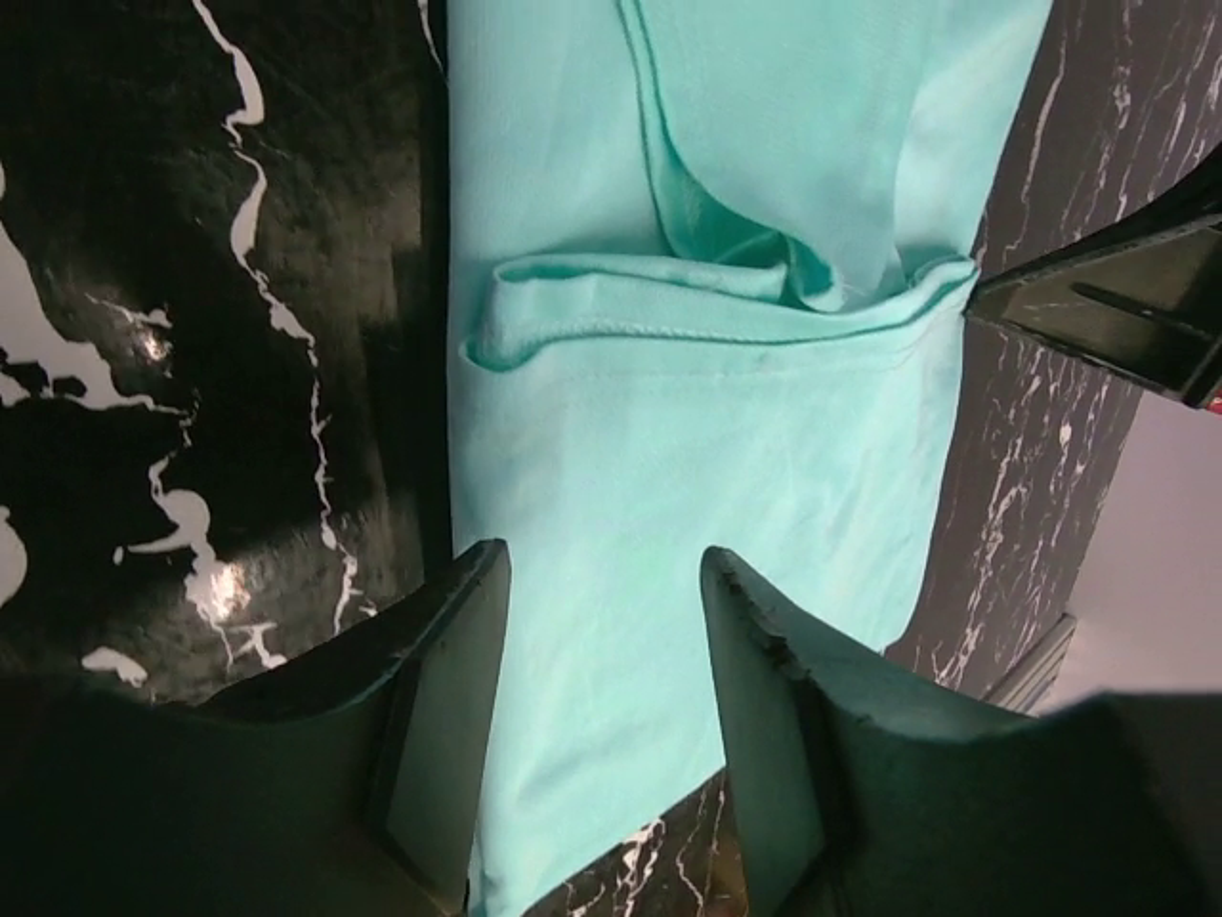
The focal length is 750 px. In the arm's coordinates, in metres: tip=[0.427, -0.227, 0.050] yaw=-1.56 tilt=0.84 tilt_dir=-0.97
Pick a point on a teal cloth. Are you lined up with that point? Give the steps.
Teal cloth: pixel (718, 199)
Where the gripper would land if it went straight down: (529, 517)
Error right in the image ≈ 0.055 m
Error up in the image ≈ 0.063 m
Image right, in the arm's axes = (cos(yaw), sin(yaw)) = (cos(-1.56), sin(-1.56)) = (0.011, -1.000)
Image up, in the arm's axes = (-sin(yaw), cos(yaw)) = (1.000, 0.011)
Move = error right * image right + error up * image up = 0.055 * (0.011, -1.000) + 0.063 * (1.000, 0.011) = (0.064, -0.054) m
Target = tip + move = (0.427, -0.227) + (0.064, -0.054) = (0.491, -0.281) m
Distance to move = sqrt(0.064^2 + (-0.054)^2) = 0.084 m
Lined up (within 0.02 m)? 0.084 >= 0.02, so no
